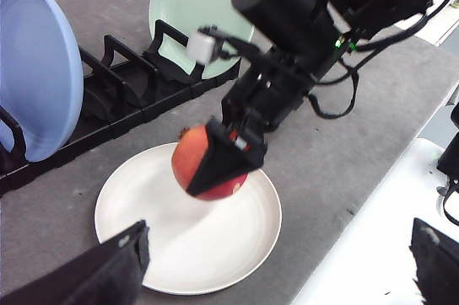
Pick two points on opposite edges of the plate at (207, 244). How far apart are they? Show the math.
Physical size ≈ 19.8 cm
Opposite edges: (98, 195), (271, 249)
Apparent size = √((271 - 98)² + (249 - 195)²) = 181 px
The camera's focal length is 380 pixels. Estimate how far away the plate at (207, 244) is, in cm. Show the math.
Depth = focal length · physical size / apparent size = 380 · 19.8 / 181 = 41.6 cm
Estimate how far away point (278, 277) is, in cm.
42.6
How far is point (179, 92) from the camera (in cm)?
58.2
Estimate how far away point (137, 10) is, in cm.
76.4
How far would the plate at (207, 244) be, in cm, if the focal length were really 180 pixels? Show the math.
Depth = focal length · physical size / apparent size = 180 · 19.8 / 181 = 19.7 cm
